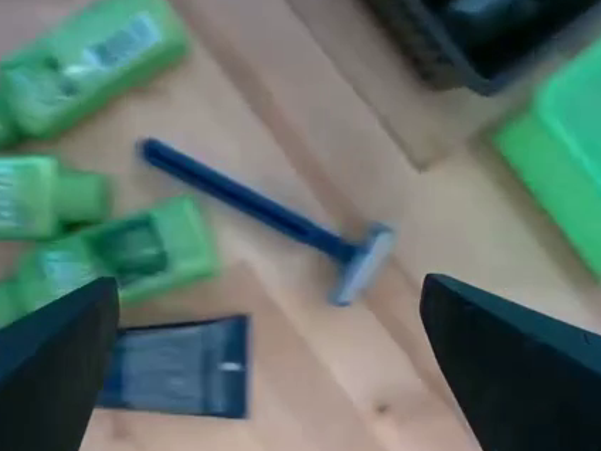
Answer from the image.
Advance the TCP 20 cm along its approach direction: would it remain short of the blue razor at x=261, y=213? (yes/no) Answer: no
